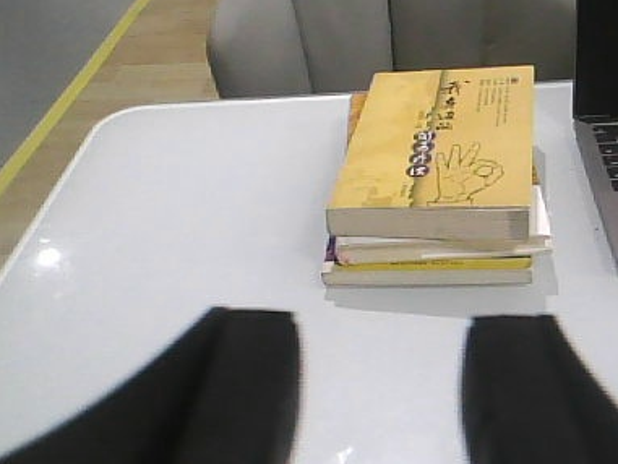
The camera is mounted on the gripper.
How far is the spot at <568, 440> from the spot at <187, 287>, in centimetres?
That's roughly 54.5 centimetres.
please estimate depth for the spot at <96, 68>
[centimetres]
277.6 centimetres.
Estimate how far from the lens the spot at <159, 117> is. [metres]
Roughly 0.831 metres.
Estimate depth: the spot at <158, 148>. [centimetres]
I'd estimate 78.1 centimetres.
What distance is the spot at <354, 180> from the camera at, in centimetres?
Somewhere near 58.7 centimetres.
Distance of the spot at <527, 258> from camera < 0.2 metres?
no
